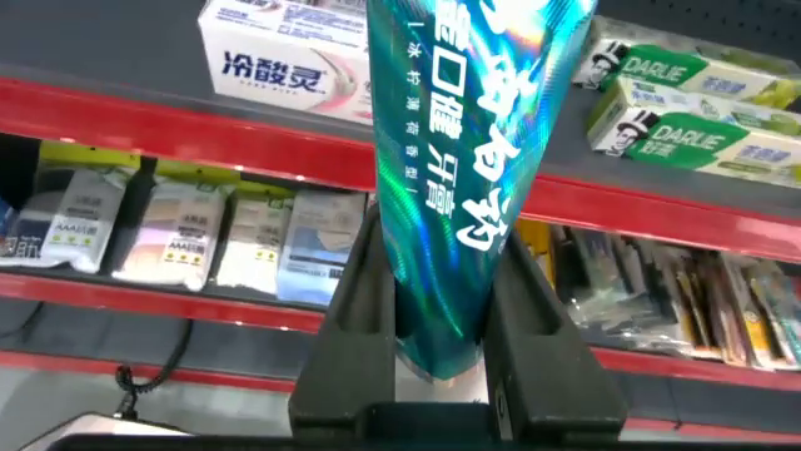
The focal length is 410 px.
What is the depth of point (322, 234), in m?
0.687
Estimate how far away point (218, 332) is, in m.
1.007
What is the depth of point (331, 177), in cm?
32.2
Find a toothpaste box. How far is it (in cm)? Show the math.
Position in the image: (666, 125)
Edges: (692, 168), (705, 96)
Size in the image = √((705 - 692)² + (168 - 96)²) = 73 px
True size ≈ 6.2 cm
Depth = focal length · true size / size in the image = 410 · 6.2 / 73 = 34.8 cm
